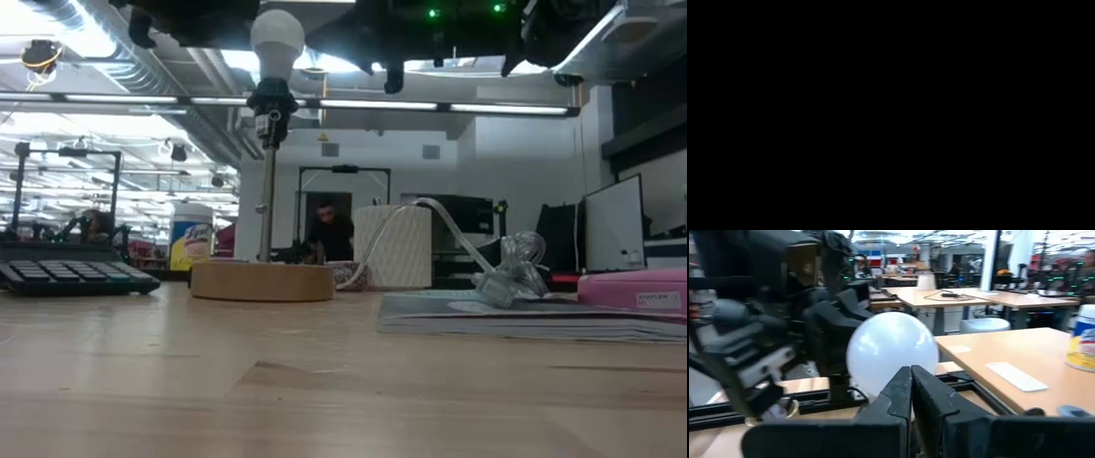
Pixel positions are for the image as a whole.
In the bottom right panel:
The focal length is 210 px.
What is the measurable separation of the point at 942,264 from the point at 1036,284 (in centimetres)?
206.8

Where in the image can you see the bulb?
[892, 353]

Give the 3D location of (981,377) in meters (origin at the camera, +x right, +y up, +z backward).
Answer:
(0.291, -0.114, -0.659)

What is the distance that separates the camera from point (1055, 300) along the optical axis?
2288 millimetres

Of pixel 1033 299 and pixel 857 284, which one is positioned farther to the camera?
pixel 1033 299

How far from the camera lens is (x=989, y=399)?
1.686 feet

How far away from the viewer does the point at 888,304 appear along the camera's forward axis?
2.009 meters

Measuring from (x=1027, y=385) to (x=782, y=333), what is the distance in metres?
0.661

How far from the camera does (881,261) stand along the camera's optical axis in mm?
4549

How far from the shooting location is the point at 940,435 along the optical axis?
66 mm

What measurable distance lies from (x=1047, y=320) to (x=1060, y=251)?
1788mm

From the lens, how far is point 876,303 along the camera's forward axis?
201.9cm

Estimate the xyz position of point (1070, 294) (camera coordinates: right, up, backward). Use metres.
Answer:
(2.229, 0.592, -2.529)

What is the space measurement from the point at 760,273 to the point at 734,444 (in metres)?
0.412

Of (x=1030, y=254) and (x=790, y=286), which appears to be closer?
(x=790, y=286)

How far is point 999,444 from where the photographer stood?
0.118ft

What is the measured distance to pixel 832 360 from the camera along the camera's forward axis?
0.570 feet

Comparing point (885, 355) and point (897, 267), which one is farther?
point (897, 267)
